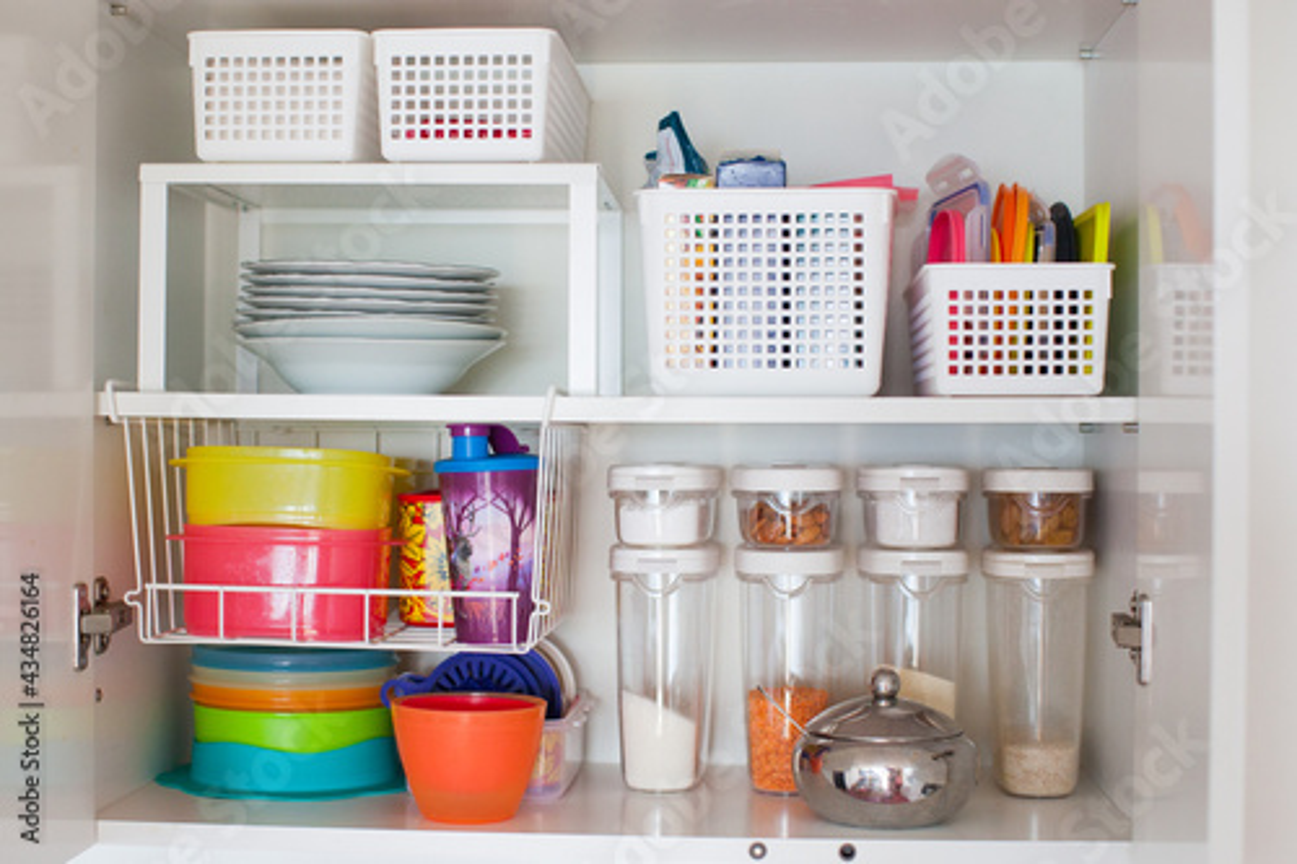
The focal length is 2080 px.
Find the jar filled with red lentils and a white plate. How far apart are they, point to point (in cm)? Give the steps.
Jar filled with red lentils: at (784, 652), depth ≈ 181.7 cm
White plate: at (372, 328), depth ≈ 172.3 cm
Offset across the image ≈ 44.6 cm
Depth offset = 181.7 - 172.3 = 9.4 cm
Straight-line distance = sqrt(offset across the image^2 + depth offset^2) = sqrt(44.6^2 + 9.4^2) = 45.6 cm
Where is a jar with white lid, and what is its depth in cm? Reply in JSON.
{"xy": [1038, 668], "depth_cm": 179.4}
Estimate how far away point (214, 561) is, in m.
1.696
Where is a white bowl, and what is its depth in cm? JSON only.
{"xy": [369, 364], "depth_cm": 174.0}
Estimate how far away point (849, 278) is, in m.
1.683
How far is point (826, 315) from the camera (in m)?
1.689
